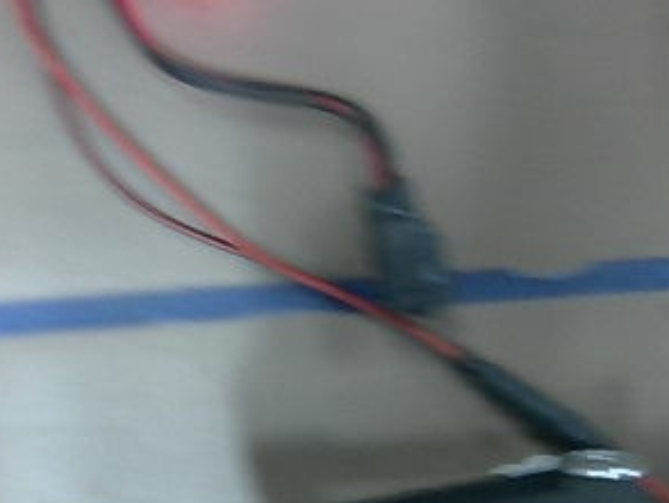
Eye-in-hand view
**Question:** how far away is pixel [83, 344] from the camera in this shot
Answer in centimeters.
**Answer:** Approximately 31.3 cm

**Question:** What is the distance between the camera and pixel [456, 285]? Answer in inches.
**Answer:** Approximately 12.4 in

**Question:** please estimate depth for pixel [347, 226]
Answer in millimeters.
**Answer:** Approximately 312 mm

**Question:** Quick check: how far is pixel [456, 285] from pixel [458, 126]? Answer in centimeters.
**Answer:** Approximately 4.7 cm

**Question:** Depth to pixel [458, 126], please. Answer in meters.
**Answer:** Approximately 0.310 m

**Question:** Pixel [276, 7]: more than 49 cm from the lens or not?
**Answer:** No

